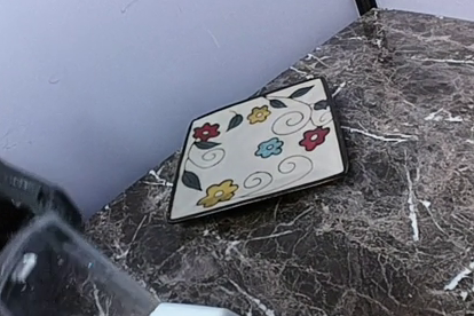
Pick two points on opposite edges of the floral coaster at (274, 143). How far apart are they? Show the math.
Real size: about 20.8 cm
Edges: (177, 171), (337, 125)
Size in pixels = sqrt((337 - 177)^2 + (171 - 125)^2) = 166 px
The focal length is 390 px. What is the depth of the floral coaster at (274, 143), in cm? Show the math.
Distance = focal length * real size / size in pixels = 390 * 20.8 / 166 = 48.9 cm
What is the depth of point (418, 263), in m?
0.283
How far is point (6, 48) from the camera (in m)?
0.467
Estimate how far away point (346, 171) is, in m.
0.370
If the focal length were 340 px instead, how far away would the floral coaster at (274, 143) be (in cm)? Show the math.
Distance = focal length * real size / size in pixels = 340 * 20.8 / 166 = 42.6 cm
